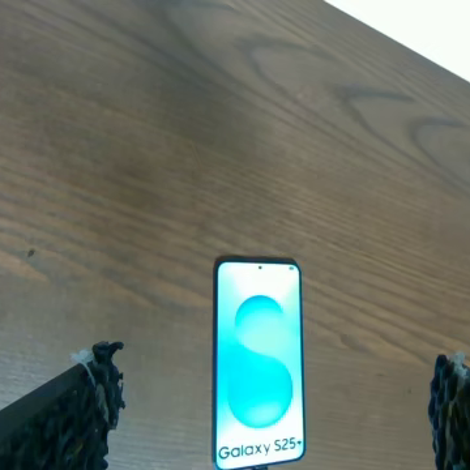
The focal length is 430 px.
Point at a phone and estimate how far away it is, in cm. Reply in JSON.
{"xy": [259, 345], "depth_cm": 33.8}
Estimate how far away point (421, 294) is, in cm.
42.6
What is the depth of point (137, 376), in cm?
30.3
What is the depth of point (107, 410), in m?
0.097
